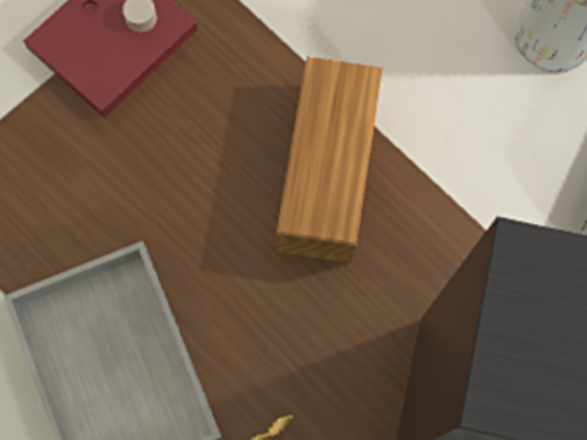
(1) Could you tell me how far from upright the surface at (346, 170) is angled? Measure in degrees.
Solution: 90
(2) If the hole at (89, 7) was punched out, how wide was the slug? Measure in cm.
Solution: 1.1
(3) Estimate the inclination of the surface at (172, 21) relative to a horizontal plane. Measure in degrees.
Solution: 0
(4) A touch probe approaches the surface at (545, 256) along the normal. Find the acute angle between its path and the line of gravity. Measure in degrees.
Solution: 0
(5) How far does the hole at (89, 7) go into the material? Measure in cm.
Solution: 0.3
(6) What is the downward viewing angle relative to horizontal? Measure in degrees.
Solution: 72
